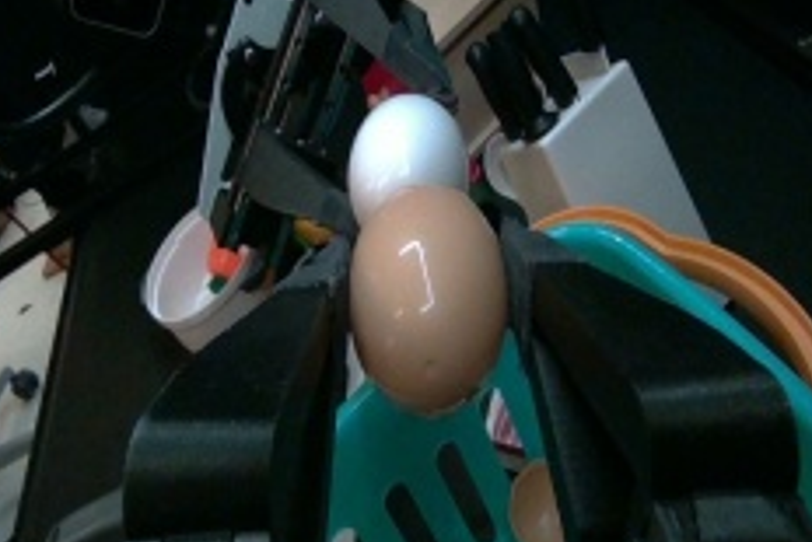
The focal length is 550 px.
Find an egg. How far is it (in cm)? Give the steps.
Pixel: (428, 291)
Edge pixels: (351, 300), (505, 300)
Apparent size = 505 - 351 = 154 px
True size ≈ 3.4 cm
Depth = focal length * true size / apparent size = 550 * 3.4 / 154 = 12.1 cm
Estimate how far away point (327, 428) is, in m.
0.116
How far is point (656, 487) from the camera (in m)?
0.072
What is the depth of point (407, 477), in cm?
29.5
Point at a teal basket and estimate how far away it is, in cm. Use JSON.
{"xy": [386, 459], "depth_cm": 28.7}
